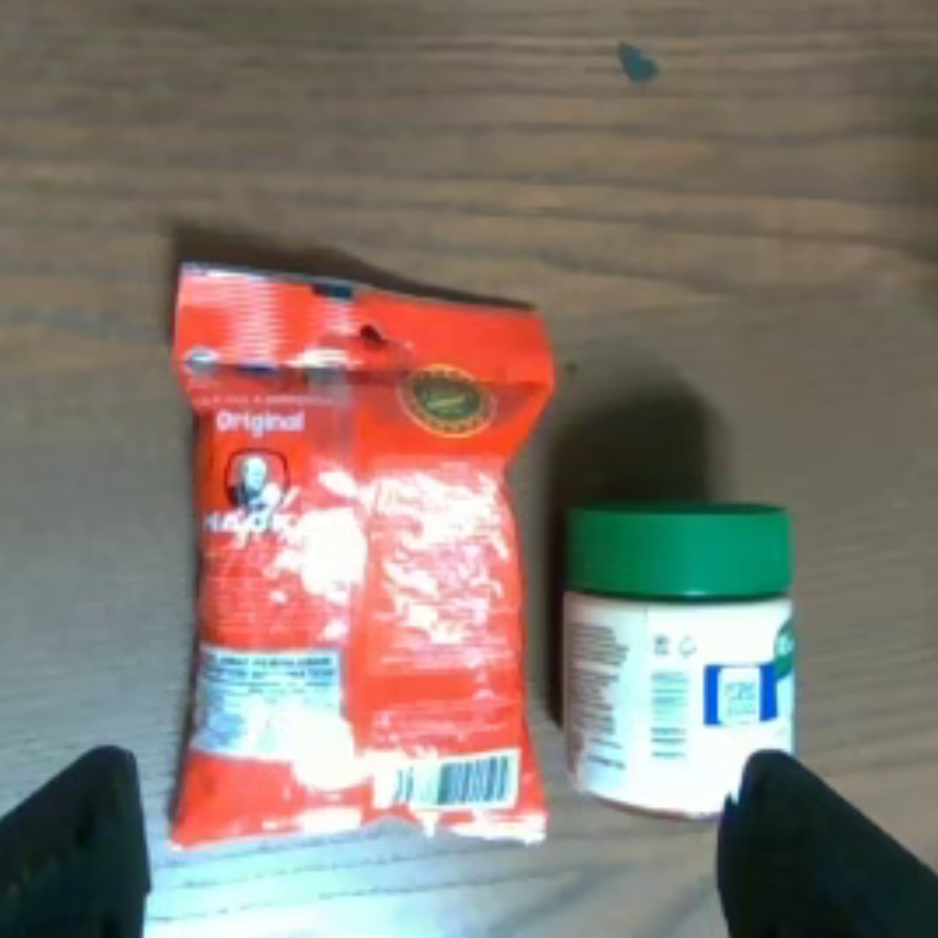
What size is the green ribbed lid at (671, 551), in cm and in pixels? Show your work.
Actual span ≈ 6.2 cm
Opposite edges: (568, 551), (789, 551)
Span in the image = 789 - 568 = 221 px
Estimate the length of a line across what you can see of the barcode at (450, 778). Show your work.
Actual span ≈ 4.1 cm
Opposite edges: (379, 778), (516, 778)
Span in the image = 516 - 379 = 137 px
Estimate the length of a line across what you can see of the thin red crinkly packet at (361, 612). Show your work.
Actual span ≈ 15.5 cm
Opposite edges: (360, 825), (364, 290)
Span in the image = √((364 - 360)² + (825 - 290)²) = 535 px
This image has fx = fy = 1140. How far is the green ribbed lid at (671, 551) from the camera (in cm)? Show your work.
Depth = focal length · actual span / span in the image = 1140 · 6.2 / 221 = 32.0 cm
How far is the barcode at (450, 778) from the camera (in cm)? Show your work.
Depth = focal length · actual span / span in the image = 1140 · 4.1 / 137 = 34.1 cm
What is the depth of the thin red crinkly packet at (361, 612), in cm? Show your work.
Depth = focal length · actual span / span in the image = 1140 · 15.5 / 535 = 33.0 cm
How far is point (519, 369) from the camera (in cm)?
34.8
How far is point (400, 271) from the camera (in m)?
0.358
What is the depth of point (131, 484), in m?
0.336
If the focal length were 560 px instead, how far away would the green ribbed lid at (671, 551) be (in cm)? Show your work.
Depth = focal length · actual span / span in the image = 560 · 6.2 / 221 = 15.7 cm
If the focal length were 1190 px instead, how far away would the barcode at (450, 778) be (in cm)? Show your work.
Depth = focal length · actual span / span in the image = 1190 · 4.1 / 137 = 35.6 cm
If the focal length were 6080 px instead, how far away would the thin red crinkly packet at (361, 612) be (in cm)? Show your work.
Depth = focal length · actual span / span in the image = 6080 · 15.5 / 535 = 176.1 cm
